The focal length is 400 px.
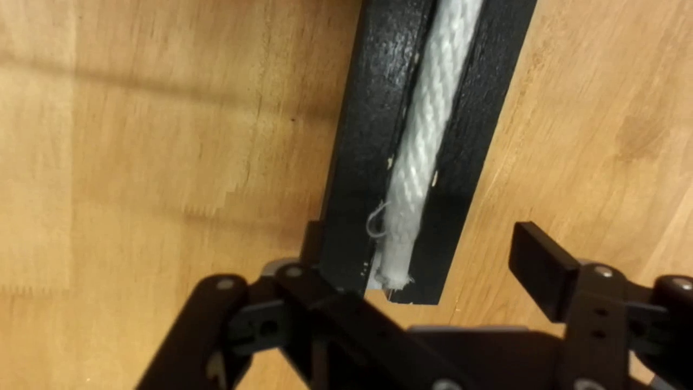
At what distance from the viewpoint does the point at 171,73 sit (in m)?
0.195

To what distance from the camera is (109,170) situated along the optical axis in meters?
0.207

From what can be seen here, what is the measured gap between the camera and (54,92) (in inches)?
7.46

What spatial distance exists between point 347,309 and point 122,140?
0.167 metres

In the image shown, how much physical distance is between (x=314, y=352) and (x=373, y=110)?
9.6 cm

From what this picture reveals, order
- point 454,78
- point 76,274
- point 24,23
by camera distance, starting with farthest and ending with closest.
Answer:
point 76,274
point 24,23
point 454,78

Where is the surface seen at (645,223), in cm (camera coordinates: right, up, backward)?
(20.8, -1.9, -27.9)

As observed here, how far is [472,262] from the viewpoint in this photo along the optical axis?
0.265 m

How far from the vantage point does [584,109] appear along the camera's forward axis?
237 mm

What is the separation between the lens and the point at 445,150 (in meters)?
0.169

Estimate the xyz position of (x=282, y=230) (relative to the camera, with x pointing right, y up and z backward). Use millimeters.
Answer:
(-38, -20, -234)

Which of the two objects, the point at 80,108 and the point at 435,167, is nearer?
the point at 435,167

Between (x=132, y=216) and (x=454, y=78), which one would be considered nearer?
(x=454, y=78)

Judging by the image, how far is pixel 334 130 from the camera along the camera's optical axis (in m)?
0.218

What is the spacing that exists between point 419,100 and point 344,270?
0.083 metres

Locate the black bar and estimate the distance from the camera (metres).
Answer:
(368, 141), 0.163 metres

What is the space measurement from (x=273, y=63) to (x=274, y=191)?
0.069 m

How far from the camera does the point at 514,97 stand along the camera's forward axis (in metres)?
0.227

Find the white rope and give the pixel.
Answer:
(424, 135)
